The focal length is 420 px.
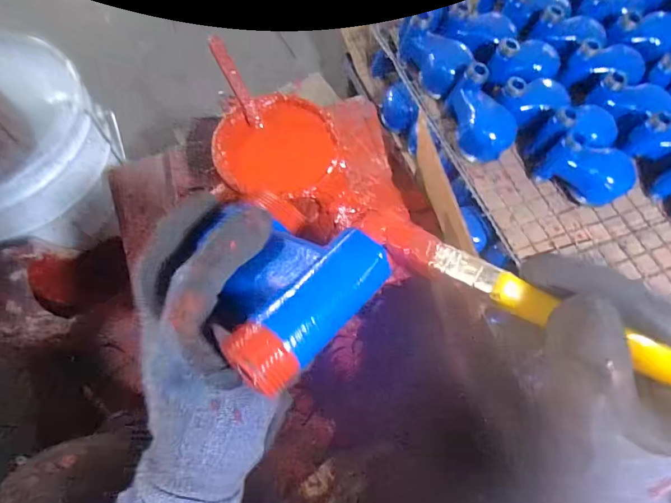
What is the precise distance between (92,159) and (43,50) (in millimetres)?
152

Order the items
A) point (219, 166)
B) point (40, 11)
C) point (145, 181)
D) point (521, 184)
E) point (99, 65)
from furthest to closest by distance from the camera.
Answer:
point (99, 65)
point (40, 11)
point (521, 184)
point (145, 181)
point (219, 166)

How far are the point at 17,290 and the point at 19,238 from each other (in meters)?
0.067

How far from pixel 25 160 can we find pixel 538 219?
0.700 m

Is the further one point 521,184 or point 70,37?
point 70,37

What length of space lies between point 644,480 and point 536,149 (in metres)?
0.601

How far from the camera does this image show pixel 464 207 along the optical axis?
0.690 m

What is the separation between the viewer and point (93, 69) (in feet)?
2.806

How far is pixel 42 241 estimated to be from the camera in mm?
571

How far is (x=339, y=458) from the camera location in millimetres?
674

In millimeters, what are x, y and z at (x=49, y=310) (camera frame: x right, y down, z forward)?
(-371, 77, 548)

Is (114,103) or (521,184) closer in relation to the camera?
(521,184)

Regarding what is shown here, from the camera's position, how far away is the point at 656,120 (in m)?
0.631

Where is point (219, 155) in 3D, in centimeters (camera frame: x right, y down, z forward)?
(-12.0, -9.9, 43.7)

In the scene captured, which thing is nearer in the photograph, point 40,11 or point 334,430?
point 334,430

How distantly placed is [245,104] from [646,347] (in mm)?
417

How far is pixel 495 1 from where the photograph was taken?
776 millimetres

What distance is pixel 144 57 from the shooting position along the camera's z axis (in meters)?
0.977

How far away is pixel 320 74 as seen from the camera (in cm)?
98.3

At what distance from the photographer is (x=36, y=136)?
51.2 centimetres

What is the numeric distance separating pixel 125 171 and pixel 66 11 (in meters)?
0.514

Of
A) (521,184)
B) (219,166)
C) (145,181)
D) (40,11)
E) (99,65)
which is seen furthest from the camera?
(99,65)

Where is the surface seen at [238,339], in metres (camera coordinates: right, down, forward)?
(-0.040, 0.036, 0.175)
